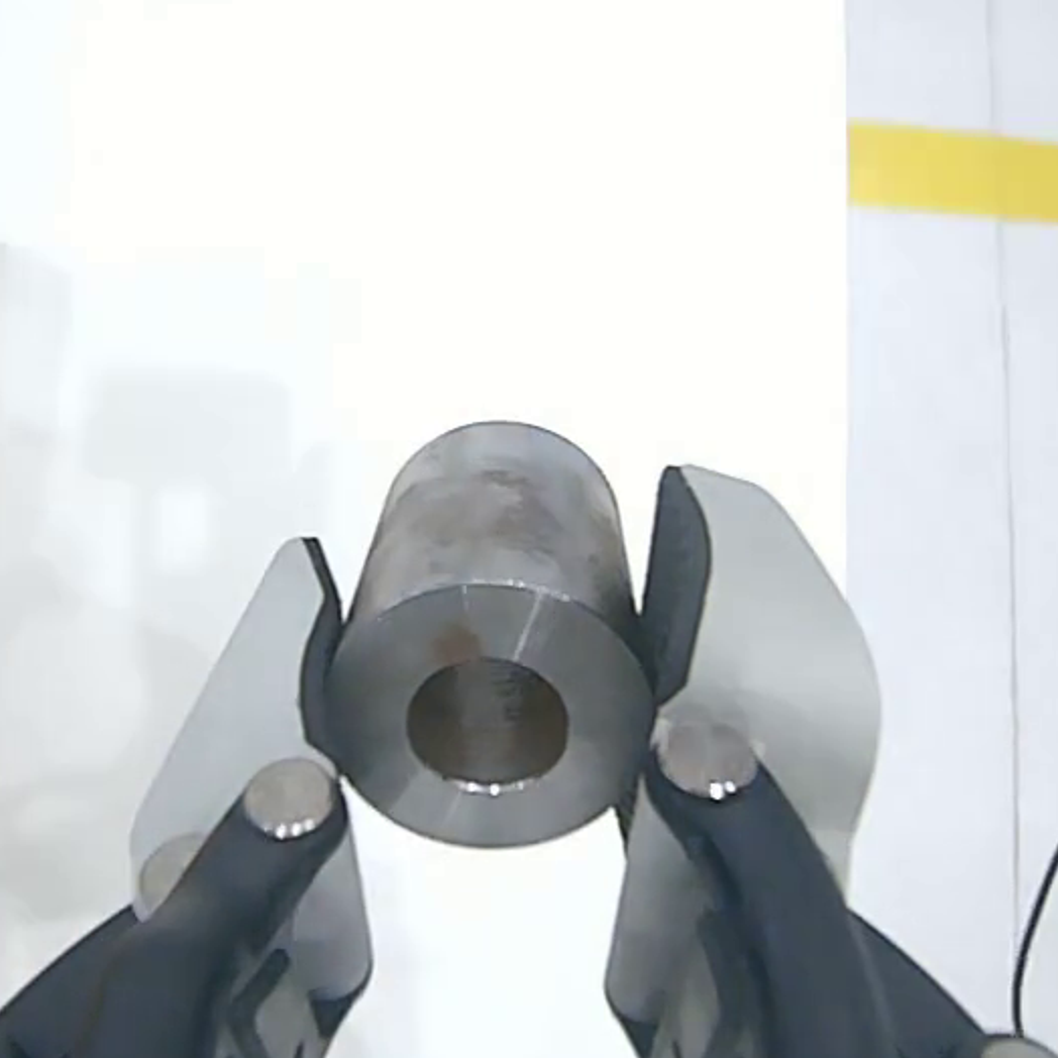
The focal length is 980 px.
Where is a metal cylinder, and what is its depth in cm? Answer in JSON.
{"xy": [487, 671], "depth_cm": 10.9}
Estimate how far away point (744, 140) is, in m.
0.39
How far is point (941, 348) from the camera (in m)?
1.05
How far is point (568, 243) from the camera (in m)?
0.38
